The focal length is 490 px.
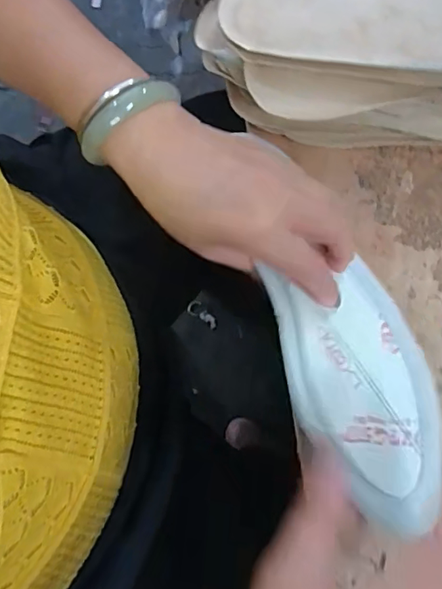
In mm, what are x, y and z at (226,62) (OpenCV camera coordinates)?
(4, -158, 307)

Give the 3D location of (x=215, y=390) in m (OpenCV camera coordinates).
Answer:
(-0.008, 0.158, 1.009)

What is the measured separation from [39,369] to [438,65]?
0.30 m

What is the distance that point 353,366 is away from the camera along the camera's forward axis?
320 millimetres

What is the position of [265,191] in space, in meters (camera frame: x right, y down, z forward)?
(0.025, -0.059, 0.268)

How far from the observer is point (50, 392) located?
30.1 centimetres

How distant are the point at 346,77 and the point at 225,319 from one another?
0.77 m

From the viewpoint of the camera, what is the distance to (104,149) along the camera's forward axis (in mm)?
280

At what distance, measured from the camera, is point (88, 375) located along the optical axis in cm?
32.6

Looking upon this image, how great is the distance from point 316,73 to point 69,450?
265 mm

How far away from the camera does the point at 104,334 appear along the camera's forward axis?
0.34 meters

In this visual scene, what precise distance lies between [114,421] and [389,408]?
0.17m

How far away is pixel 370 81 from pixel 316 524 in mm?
238

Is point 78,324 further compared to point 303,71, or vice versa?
point 78,324

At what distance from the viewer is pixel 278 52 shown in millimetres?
285

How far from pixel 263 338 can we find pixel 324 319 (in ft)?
2.31

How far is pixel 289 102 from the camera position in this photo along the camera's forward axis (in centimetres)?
30.3

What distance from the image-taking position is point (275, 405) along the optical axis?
98.8 centimetres

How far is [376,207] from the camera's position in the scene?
348mm
